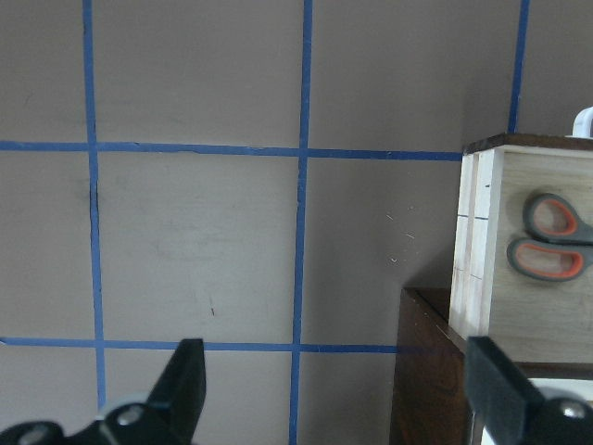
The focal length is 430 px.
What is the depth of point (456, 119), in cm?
50.0
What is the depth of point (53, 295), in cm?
50.3
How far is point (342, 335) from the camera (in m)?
0.520
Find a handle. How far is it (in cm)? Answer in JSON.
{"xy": [538, 260], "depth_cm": 38.8}
